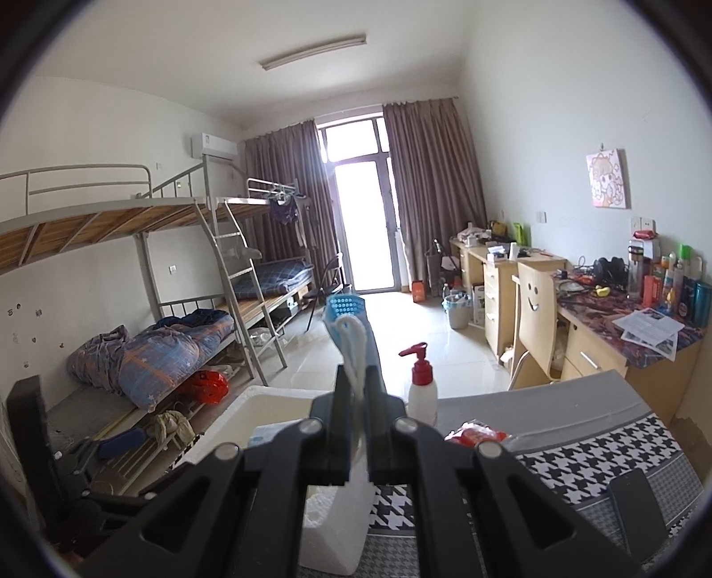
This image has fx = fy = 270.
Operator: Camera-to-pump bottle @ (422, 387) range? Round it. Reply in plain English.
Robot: About 0.3m from the camera.
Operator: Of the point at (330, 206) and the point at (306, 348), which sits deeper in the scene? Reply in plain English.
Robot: The point at (330, 206), by depth.
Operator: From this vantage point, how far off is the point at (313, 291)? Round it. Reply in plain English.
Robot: About 3.3m.
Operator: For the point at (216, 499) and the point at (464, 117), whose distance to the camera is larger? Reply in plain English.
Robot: The point at (464, 117).
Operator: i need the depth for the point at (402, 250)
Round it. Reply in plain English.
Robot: Looks like 3.8m.
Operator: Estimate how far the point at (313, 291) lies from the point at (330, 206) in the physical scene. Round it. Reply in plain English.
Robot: Around 1.2m.
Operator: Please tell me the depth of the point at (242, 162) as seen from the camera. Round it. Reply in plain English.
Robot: 3.5m or so.
